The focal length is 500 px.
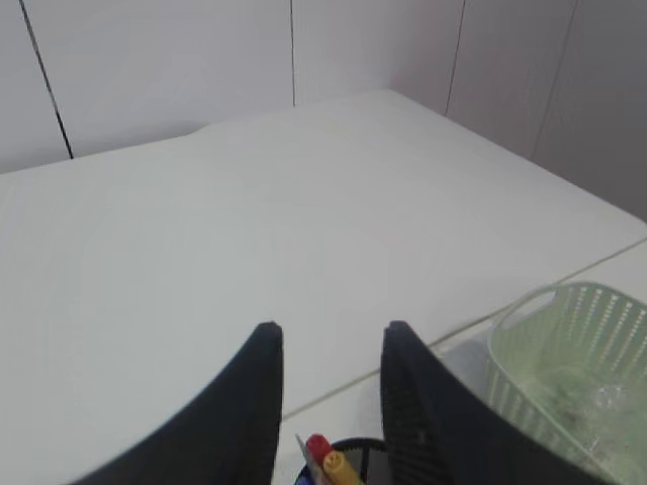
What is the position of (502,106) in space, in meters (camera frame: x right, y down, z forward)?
(0.443, -0.296, 1.240)

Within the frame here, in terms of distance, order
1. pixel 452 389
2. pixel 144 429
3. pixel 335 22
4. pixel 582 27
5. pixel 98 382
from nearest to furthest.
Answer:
pixel 452 389, pixel 144 429, pixel 98 382, pixel 335 22, pixel 582 27

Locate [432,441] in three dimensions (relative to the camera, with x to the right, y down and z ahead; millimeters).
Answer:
(16, 31, 73)

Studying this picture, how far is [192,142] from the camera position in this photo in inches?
32.87

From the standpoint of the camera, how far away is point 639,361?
0.416m

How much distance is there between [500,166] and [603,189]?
25.29 inches

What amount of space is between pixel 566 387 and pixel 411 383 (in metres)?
0.417

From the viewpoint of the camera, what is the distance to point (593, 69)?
3.895ft

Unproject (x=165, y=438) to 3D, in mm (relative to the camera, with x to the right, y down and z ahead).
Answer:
(-23, 31, 72)

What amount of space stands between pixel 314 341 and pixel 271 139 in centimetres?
45.0

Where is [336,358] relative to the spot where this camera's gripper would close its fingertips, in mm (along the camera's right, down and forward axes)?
(9, 94, 351)

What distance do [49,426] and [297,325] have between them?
229 mm

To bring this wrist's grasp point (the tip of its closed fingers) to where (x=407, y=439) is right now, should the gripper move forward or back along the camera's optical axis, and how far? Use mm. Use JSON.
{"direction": "back", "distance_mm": 29}

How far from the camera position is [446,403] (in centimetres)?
8.2

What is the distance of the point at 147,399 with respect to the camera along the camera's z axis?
1.425 ft

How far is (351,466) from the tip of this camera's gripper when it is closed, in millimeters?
181

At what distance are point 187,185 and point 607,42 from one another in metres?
1.008

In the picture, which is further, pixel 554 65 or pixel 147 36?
pixel 554 65

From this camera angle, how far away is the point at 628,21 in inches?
42.98

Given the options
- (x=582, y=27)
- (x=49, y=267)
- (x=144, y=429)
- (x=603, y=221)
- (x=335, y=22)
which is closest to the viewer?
(x=144, y=429)

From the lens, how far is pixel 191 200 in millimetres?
693

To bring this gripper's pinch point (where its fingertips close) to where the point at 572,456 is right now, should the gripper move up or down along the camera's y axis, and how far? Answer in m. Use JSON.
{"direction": "down", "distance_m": 0.109}

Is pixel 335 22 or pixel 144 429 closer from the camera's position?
pixel 144 429

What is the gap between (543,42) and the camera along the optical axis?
1190 millimetres

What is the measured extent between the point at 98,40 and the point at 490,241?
630 millimetres

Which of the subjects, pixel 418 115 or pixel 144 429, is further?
pixel 418 115

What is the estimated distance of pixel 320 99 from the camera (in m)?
0.984
